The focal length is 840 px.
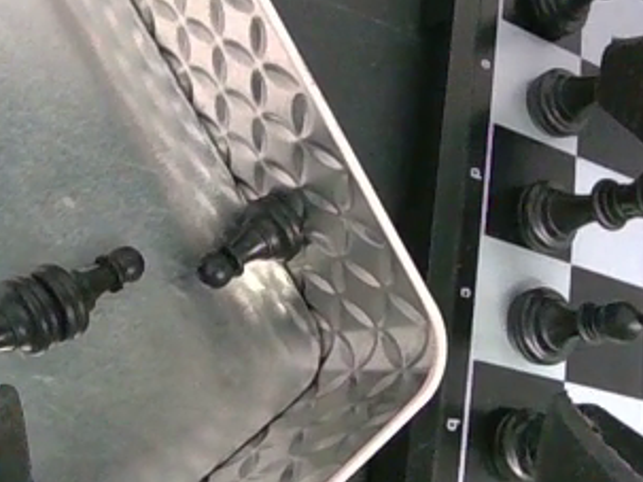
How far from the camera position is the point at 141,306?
18.0 centimetres

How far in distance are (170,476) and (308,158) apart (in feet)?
0.238

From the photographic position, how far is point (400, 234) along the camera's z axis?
22.1 cm

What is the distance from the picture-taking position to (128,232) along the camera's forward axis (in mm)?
180

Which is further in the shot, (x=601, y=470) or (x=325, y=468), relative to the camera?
(x=325, y=468)

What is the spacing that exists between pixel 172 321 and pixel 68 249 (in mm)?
28

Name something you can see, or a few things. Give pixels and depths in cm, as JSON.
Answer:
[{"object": "pink-rimmed tin", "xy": [416, 345], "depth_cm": 16.8}]

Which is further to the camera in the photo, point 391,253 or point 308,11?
point 308,11

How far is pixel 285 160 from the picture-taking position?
0.175m

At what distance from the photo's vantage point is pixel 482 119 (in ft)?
0.730

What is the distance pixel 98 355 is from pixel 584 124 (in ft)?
0.485

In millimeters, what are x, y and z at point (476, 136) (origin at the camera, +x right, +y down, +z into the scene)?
(41, -28, 221)

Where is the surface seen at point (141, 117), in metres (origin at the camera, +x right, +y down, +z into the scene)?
(-0.041, -0.028, 0.185)

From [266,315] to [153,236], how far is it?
0.032 m

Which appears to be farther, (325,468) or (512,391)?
(512,391)

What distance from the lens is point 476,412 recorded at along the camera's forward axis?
20.8cm

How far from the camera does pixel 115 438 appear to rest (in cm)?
17.3

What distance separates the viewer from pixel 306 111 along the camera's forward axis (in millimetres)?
160
